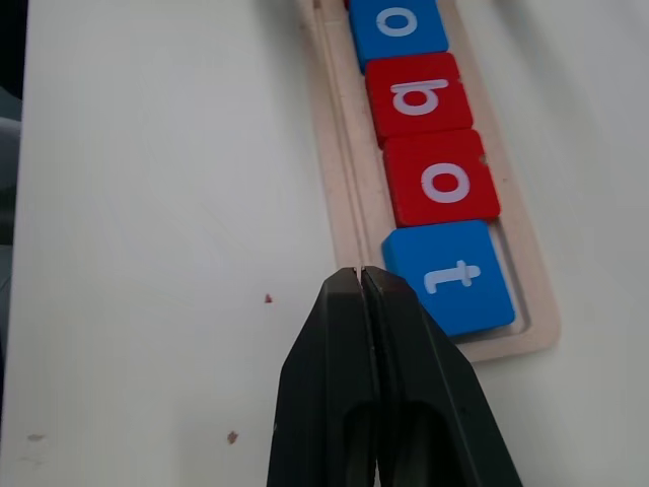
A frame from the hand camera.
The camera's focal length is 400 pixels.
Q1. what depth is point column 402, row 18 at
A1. 12.3 cm

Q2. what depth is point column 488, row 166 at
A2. 11.0 cm

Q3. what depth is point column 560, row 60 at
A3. 14.0 cm

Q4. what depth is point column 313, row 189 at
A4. 12.3 cm

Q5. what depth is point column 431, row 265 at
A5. 10.2 cm

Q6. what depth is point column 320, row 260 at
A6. 11.8 cm

